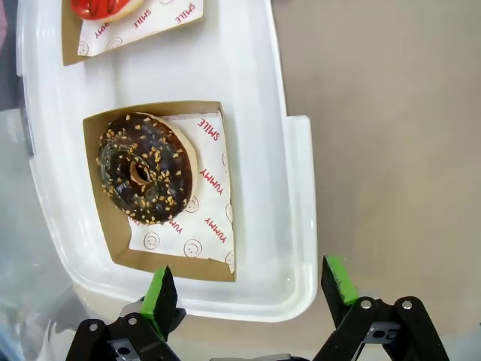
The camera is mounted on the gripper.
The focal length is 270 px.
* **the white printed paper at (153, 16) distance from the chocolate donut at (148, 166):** 128 millimetres
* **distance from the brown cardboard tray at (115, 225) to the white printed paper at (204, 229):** 91 millimetres
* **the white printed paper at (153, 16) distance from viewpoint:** 192 millimetres
